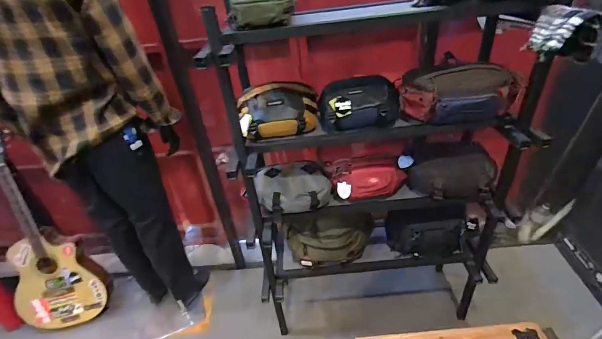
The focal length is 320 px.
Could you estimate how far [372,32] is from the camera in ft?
5.326

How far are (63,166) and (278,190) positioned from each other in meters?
0.721

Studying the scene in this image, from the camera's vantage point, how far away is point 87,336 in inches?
61.66

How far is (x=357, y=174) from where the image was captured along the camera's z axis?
1.115 meters

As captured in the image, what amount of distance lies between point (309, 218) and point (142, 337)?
1046 mm

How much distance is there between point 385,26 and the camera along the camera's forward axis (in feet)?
5.222

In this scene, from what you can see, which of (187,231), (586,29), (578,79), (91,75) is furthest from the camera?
(187,231)

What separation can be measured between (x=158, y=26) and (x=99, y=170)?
0.552 meters

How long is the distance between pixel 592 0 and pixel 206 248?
2391 millimetres

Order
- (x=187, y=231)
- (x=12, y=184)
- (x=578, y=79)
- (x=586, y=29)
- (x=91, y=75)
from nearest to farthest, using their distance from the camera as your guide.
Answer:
(x=586, y=29), (x=91, y=75), (x=12, y=184), (x=578, y=79), (x=187, y=231)

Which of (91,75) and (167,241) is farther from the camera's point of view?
(167,241)

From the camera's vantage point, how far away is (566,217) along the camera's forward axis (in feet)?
5.396

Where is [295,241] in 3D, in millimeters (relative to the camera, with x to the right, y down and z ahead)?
(-21, 283, 1250)

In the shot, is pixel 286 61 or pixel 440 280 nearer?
pixel 286 61

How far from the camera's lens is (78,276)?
1.529 metres

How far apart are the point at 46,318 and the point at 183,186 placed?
0.879 meters

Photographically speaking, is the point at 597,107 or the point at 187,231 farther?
the point at 187,231

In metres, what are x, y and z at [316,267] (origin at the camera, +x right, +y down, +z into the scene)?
(0.061, 0.393, 1.272)

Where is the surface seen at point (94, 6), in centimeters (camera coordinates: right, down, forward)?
(-56.7, -44.8, 87.2)

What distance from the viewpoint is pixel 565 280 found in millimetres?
1548

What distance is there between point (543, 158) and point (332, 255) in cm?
136.2

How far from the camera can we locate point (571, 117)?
158.7 cm

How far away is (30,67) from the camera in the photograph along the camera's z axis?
0.891 meters
